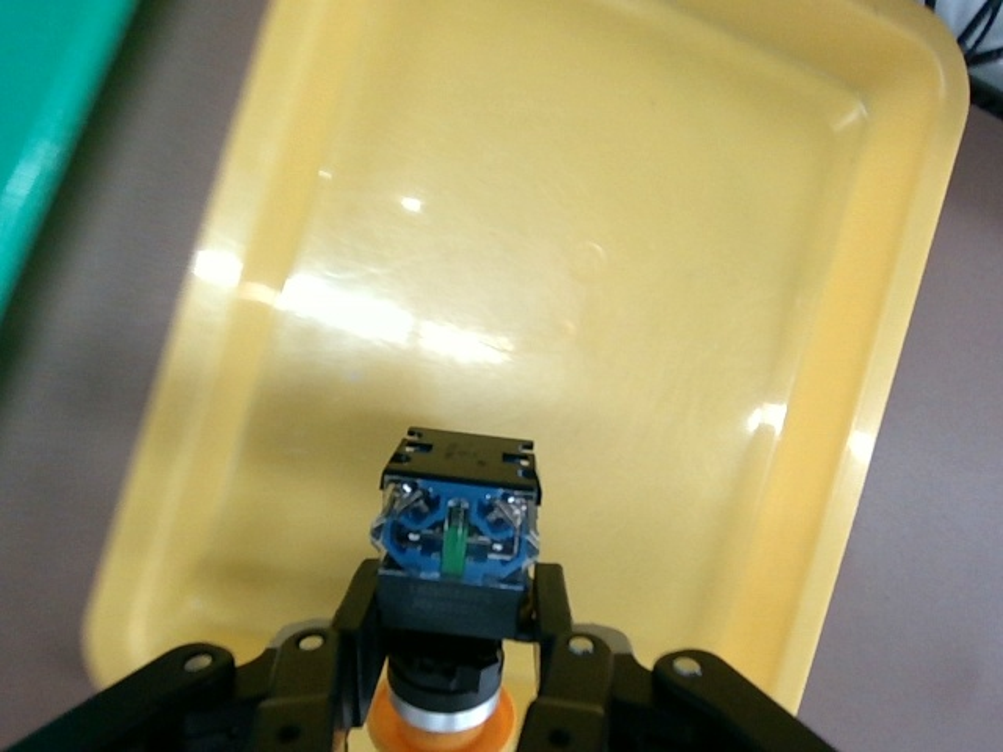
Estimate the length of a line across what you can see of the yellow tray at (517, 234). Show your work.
Actual size: about 27.6 cm
Opposite edges: (171, 331), (896, 357)
Size in pixels = sqrt((896 - 171)^2 + (357 - 331)^2) = 725 px
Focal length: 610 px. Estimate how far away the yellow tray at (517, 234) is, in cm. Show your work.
Depth = focal length * actual size / size in pixels = 610 * 27.6 / 725 = 23.2 cm
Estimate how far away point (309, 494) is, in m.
0.225
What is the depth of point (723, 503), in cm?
26.7
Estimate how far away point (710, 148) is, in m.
0.259
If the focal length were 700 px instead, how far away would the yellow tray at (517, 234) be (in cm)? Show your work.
Depth = focal length * actual size / size in pixels = 700 * 27.6 / 725 = 26.6 cm
